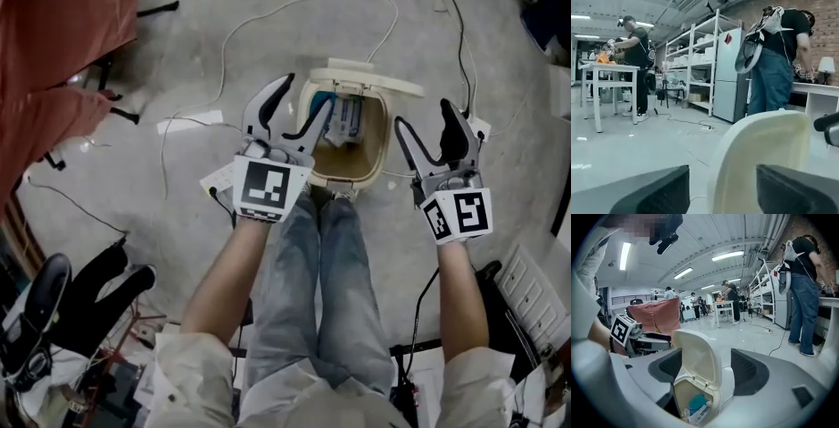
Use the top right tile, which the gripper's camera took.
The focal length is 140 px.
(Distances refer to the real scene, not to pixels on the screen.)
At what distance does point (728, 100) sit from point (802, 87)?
1170mm

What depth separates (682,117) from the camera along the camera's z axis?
93.92 inches

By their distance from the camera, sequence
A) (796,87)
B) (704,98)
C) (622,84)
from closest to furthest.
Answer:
(796,87) < (622,84) < (704,98)

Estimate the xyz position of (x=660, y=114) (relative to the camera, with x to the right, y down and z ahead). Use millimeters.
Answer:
(-818, 138, 2522)

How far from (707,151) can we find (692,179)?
1.397 feet

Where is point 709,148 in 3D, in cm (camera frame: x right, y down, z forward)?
(3.8, 42.5, 140.0)

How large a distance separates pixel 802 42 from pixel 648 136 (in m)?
1.885

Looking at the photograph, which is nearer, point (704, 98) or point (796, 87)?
point (796, 87)

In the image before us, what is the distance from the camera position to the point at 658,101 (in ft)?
12.331

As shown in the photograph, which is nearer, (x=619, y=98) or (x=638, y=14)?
(x=619, y=98)

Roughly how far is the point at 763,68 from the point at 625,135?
5.514ft

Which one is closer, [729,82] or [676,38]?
[729,82]

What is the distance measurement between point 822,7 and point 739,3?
1.839 meters

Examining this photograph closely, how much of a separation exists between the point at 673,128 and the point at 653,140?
1.366ft

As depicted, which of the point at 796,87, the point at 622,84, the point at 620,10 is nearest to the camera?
the point at 796,87

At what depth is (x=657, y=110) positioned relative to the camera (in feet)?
9.106

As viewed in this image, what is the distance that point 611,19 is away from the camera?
405.1 centimetres

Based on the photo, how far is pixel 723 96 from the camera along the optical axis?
2.301 metres

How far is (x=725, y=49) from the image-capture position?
216.7cm

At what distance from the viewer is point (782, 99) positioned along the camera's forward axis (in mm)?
1192

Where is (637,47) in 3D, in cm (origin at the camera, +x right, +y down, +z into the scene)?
(-102.9, -86.4, 186.6)

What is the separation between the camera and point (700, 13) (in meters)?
3.550

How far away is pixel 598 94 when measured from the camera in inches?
54.28
